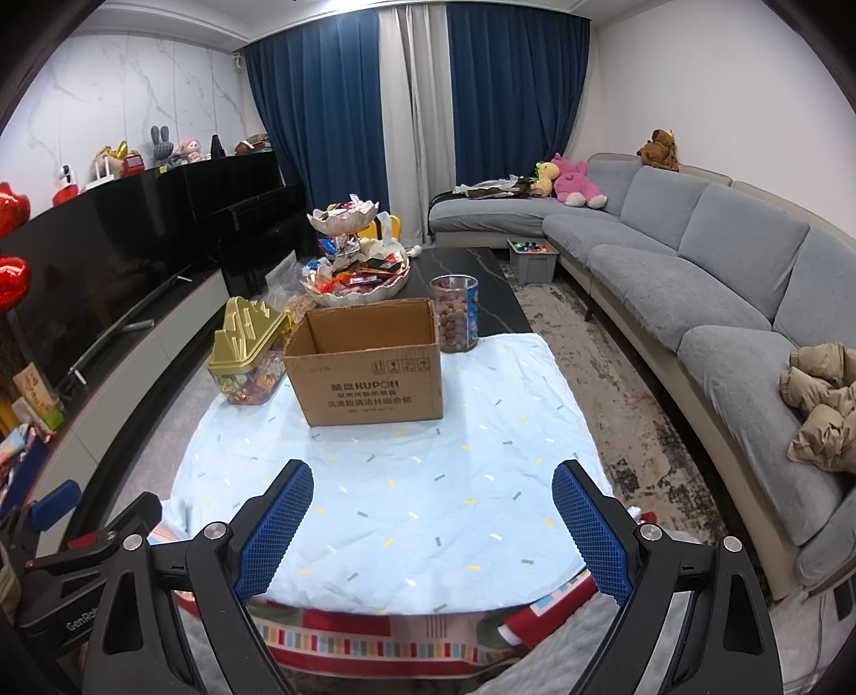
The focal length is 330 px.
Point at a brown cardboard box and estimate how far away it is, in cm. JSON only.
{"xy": [358, 365], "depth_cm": 46.2}
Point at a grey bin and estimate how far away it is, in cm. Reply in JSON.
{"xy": [530, 269], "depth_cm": 184.3}
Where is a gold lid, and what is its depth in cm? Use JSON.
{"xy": [251, 324], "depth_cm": 58.1}
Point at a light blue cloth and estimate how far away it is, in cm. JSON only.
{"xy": [435, 515], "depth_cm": 39.9}
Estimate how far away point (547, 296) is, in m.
1.777
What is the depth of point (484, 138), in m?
2.281
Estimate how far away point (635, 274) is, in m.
1.001
